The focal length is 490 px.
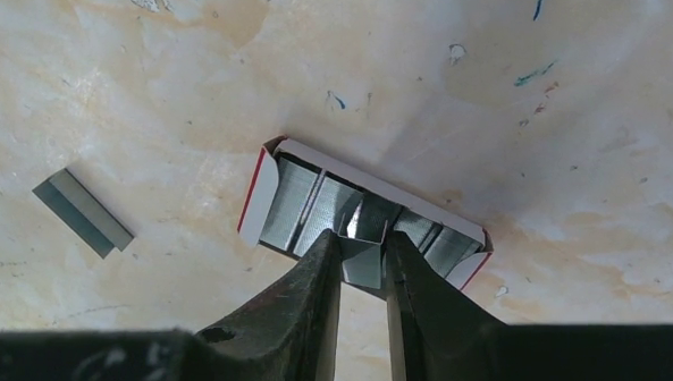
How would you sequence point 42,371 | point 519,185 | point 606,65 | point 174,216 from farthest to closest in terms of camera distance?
point 174,216 → point 519,185 → point 606,65 → point 42,371

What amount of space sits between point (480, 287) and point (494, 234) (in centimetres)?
2.5

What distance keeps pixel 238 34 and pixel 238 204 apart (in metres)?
0.061

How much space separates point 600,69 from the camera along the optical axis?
0.109 metres

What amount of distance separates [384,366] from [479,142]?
117 mm

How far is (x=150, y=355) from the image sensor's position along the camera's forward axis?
3.5 centimetres

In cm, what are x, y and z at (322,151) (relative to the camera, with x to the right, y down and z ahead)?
(-0.4, -1.2, 14.7)

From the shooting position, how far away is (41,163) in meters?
0.188

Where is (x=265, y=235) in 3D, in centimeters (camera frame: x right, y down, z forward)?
(-2.2, 1.4, 16.0)

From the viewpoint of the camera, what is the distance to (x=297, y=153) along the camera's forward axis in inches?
5.61

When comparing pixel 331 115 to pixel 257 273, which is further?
pixel 257 273

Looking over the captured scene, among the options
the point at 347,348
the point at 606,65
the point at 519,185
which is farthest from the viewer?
the point at 347,348

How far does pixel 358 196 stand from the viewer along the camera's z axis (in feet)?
0.471

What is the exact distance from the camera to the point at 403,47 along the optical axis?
12.1 centimetres

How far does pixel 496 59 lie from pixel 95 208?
15.4cm

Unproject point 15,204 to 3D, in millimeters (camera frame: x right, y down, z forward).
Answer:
(-129, 5, 208)

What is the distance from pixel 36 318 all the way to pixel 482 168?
24.2cm

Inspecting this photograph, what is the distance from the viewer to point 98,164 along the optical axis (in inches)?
7.07

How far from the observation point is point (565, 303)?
156 millimetres

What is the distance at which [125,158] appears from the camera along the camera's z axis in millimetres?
173

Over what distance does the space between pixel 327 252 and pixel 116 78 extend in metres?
0.087

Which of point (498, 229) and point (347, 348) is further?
point (347, 348)

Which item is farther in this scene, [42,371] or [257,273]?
[257,273]
